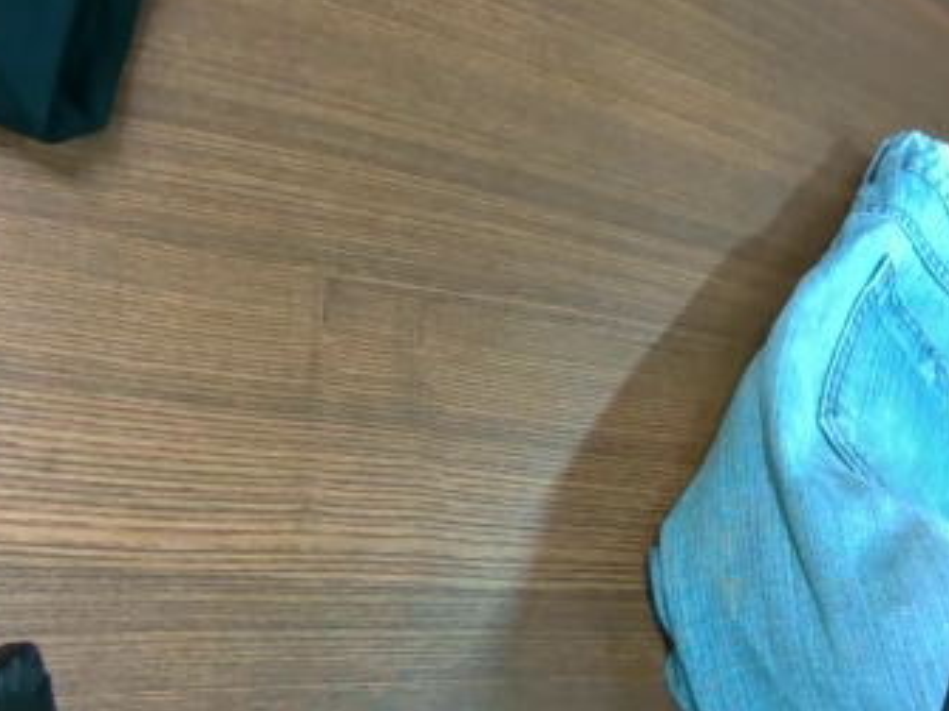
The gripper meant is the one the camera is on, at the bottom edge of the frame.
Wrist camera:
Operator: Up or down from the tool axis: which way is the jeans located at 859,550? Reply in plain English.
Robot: It's down in the gripper's frame.
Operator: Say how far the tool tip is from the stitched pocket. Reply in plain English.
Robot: My estimate: 36.5 centimeters.
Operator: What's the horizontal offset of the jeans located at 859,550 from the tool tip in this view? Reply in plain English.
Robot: Just about 11.8 centimeters to the right.
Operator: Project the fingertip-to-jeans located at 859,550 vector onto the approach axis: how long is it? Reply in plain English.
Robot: 17.6 centimeters more.
